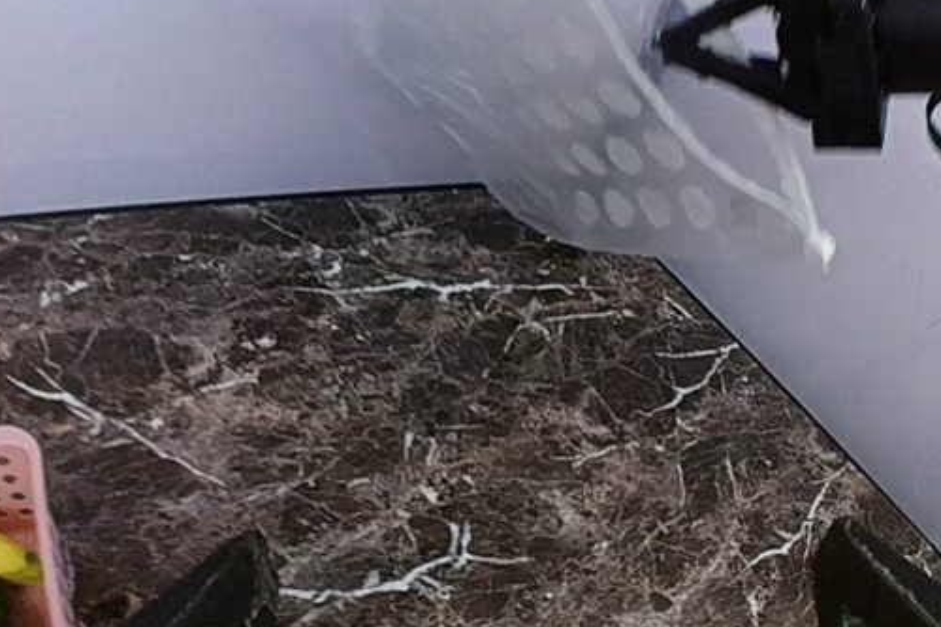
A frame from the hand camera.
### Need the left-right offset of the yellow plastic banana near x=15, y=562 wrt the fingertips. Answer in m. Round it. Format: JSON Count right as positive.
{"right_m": -0.24}

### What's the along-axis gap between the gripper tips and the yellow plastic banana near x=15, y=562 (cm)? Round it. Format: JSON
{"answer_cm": 6}

